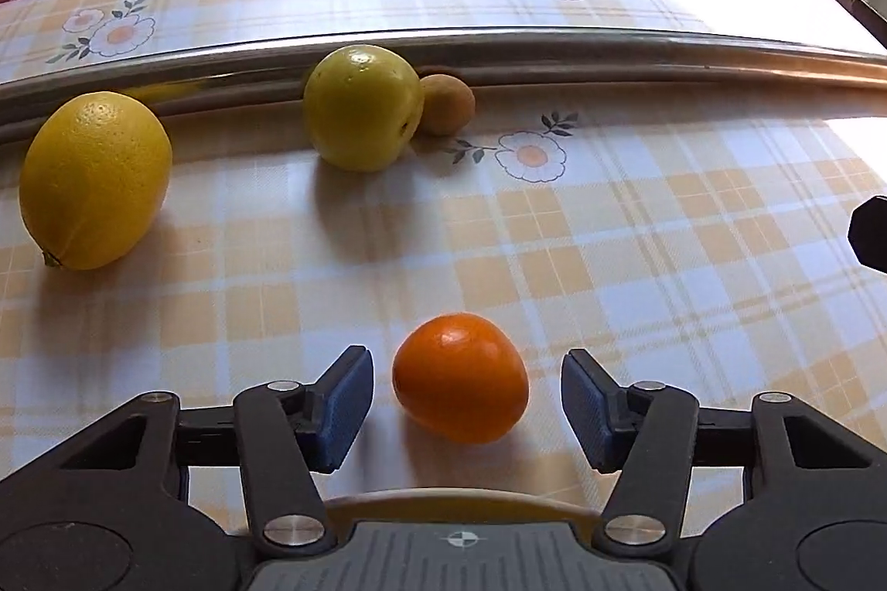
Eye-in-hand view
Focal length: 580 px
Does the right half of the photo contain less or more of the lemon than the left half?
less

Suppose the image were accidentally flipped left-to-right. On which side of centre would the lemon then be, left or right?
right

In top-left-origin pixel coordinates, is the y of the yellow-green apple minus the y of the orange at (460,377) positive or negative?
negative

